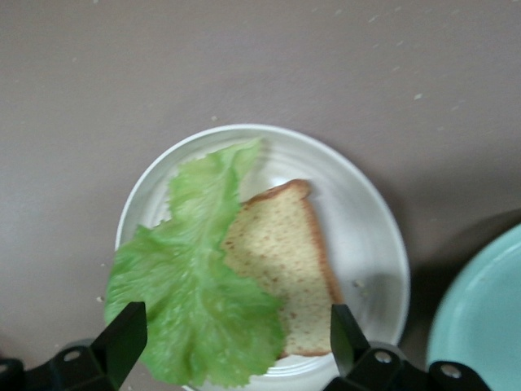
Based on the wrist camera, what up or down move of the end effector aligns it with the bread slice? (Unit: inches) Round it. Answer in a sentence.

Move 1 in up.

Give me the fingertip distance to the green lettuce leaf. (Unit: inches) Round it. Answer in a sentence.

It measures 1 in.

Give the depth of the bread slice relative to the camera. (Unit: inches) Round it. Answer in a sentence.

It's about 8 in away.

